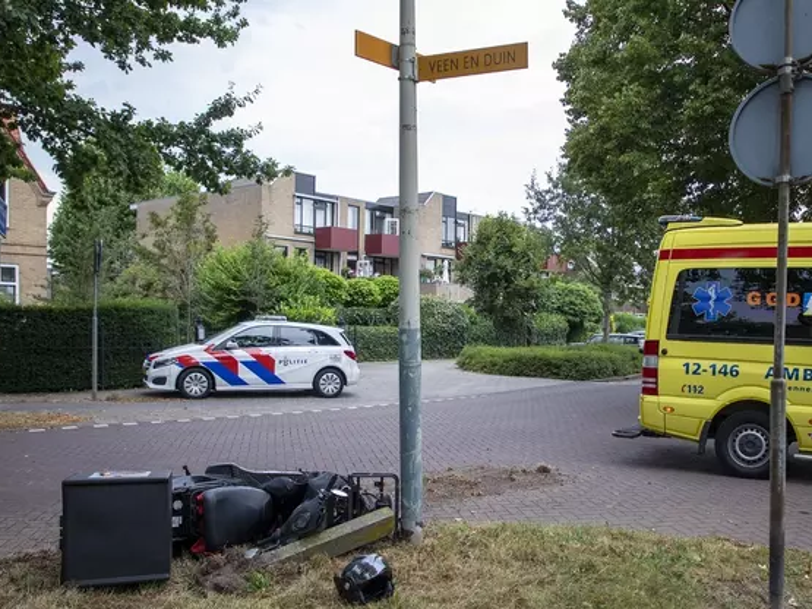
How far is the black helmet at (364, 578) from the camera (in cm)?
412.1
